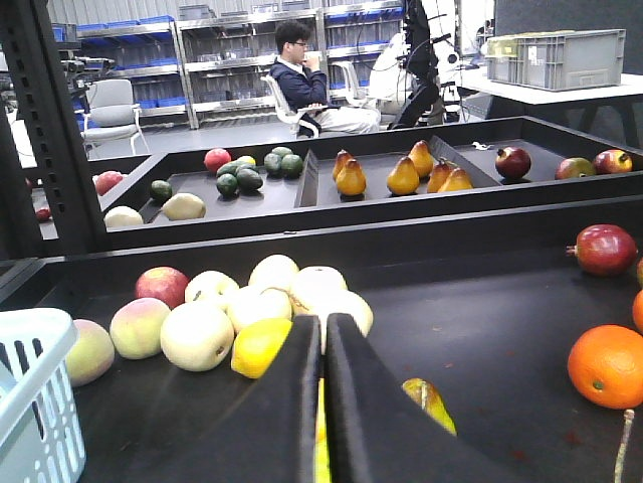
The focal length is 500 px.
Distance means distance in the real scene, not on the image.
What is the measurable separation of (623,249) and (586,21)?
112.23 inches

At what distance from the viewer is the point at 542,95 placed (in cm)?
211.2

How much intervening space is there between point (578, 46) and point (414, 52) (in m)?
0.697

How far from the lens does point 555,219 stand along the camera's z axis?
0.821 m

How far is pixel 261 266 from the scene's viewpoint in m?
0.717

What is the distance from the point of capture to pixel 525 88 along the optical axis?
2.325m

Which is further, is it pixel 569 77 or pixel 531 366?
pixel 569 77

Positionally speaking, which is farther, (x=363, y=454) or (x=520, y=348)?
(x=520, y=348)

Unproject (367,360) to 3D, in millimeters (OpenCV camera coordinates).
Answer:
(9, 25, 94)

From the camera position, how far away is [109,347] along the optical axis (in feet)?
2.021

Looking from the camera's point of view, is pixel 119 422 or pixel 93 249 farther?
pixel 93 249

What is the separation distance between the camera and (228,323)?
0.611 m

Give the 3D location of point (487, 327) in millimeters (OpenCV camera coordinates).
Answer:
(216, 129, 639)

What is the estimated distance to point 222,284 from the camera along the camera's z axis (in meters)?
0.690

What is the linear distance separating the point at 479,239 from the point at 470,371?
0.321 metres

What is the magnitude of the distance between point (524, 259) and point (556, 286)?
9.5cm

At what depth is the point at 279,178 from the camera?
4.728 feet

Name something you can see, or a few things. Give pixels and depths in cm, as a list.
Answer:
- lemon [259, 345]: 56.0 cm
